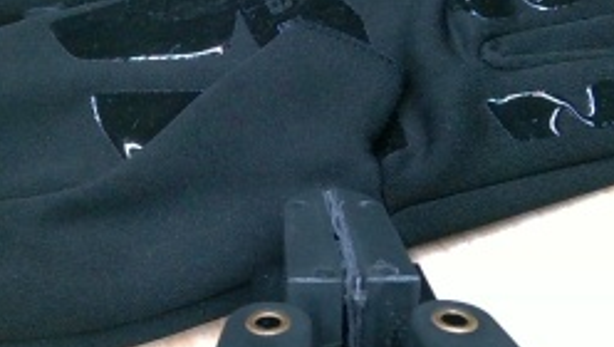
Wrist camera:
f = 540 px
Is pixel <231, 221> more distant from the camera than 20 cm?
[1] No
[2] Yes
[1]
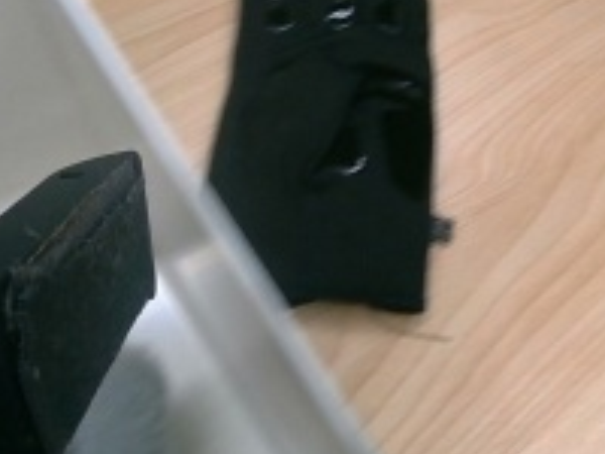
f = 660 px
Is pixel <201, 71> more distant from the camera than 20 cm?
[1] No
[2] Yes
[2]
